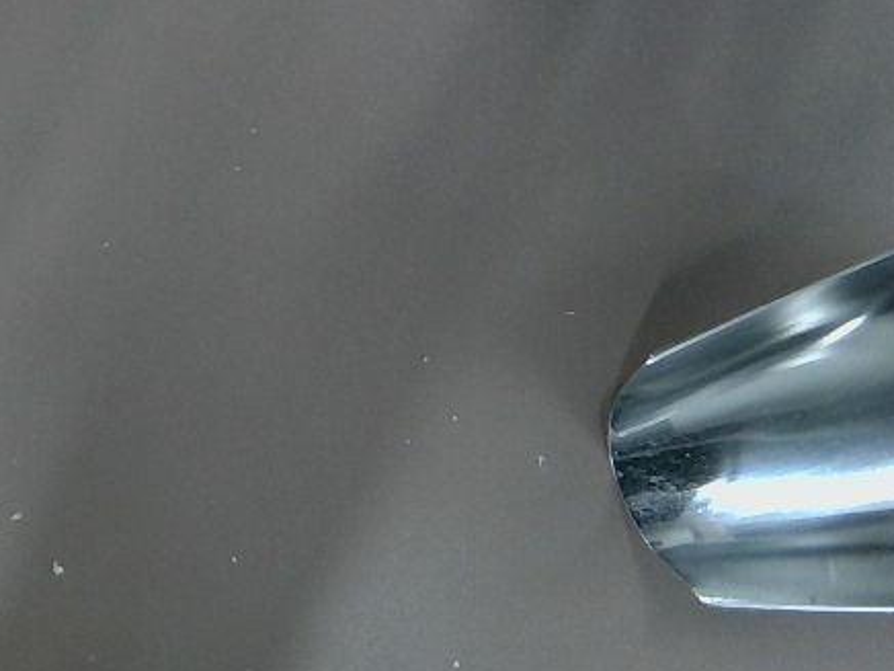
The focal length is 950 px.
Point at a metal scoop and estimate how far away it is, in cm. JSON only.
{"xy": [833, 450], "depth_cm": 25.1}
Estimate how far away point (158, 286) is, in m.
0.275
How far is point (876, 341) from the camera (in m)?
0.250
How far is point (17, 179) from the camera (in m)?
0.277
